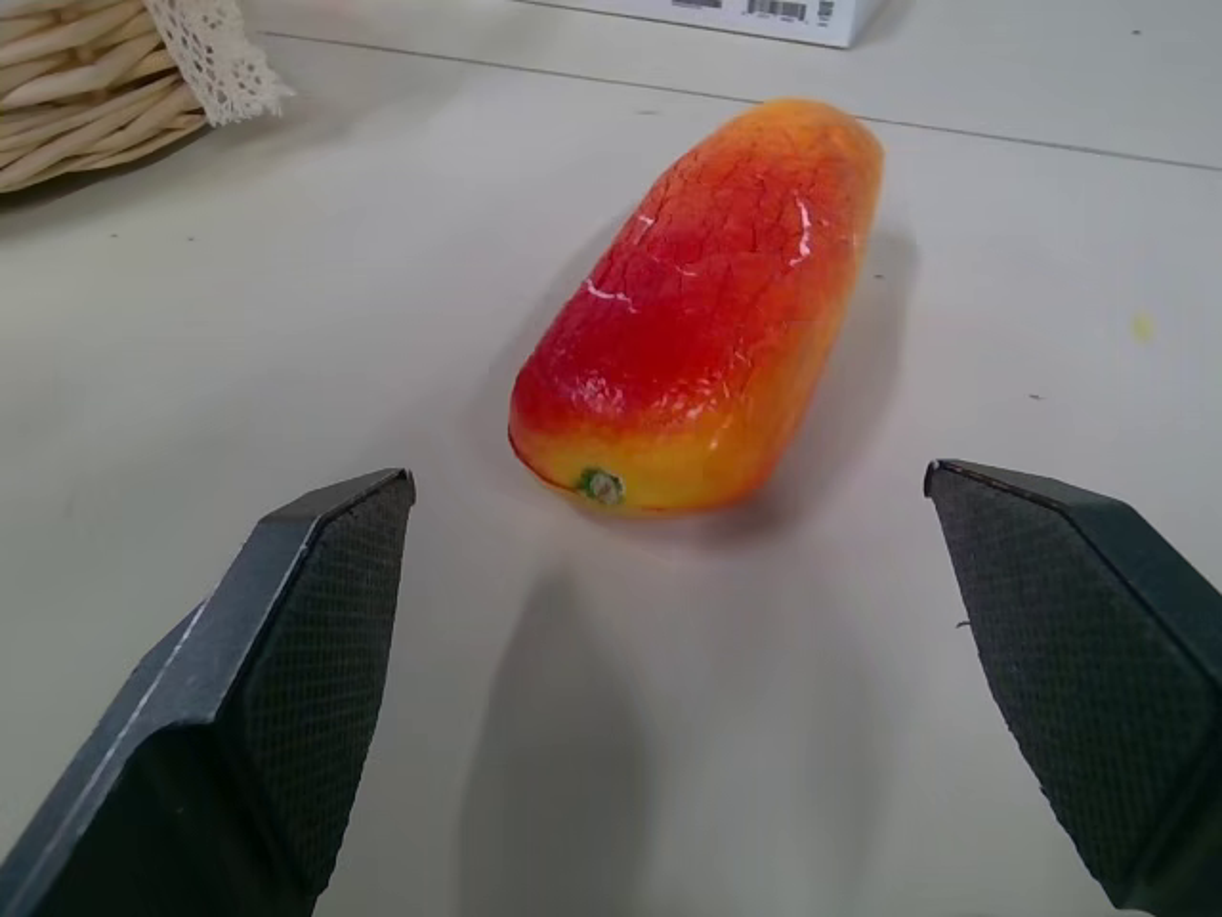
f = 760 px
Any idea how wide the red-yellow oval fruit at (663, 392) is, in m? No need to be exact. The red-yellow oval fruit at (663, 392): about 0.05 meters.
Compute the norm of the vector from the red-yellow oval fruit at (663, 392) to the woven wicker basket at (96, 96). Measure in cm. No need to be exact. I get 19 centimeters.
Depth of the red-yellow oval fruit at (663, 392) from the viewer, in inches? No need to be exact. 5 inches.
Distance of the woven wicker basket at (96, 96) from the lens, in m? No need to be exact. It's about 0.21 meters away.
